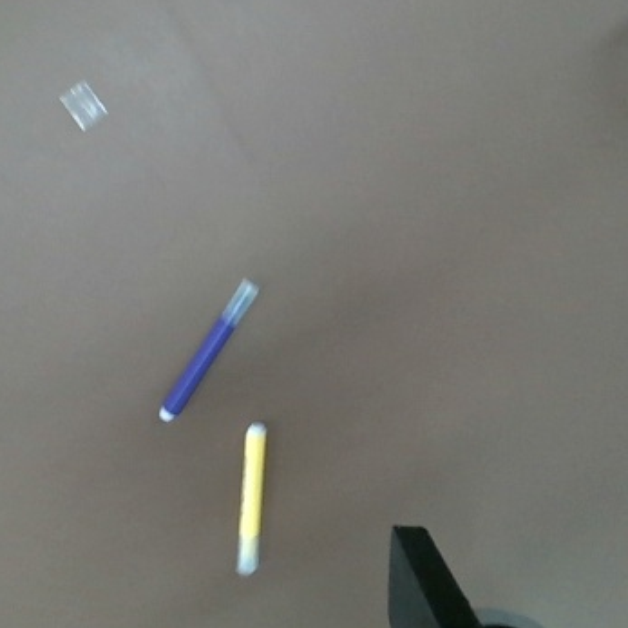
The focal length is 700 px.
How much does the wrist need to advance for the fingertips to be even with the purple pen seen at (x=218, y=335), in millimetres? Around 412 millimetres to go.
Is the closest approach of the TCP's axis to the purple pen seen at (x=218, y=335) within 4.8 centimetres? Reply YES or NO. YES
